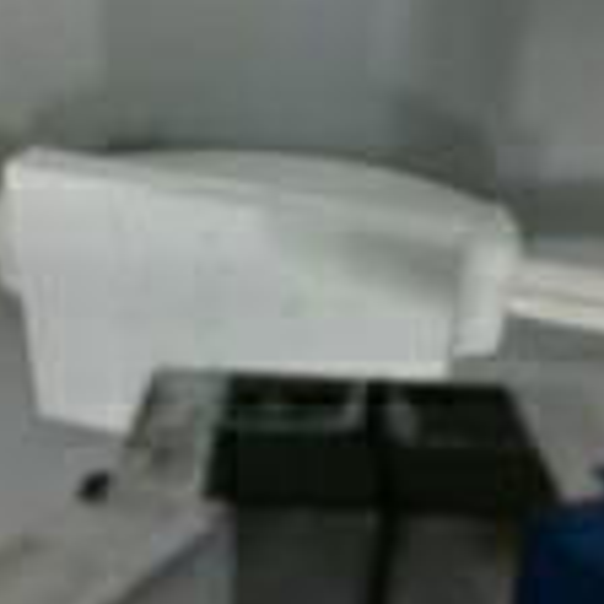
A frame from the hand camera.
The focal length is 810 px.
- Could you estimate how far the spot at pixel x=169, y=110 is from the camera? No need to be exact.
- Maybe 95 millimeters.
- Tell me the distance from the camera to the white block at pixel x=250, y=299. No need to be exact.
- Somewhere near 78 millimeters.
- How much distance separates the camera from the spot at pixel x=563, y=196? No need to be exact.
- Approximately 95 millimeters.
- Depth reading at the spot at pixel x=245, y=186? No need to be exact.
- The camera is 77 millimeters from the spot at pixel x=245, y=186.
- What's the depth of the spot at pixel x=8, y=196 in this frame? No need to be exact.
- It's 79 millimeters away.
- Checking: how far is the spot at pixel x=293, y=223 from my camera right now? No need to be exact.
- 74 millimeters.
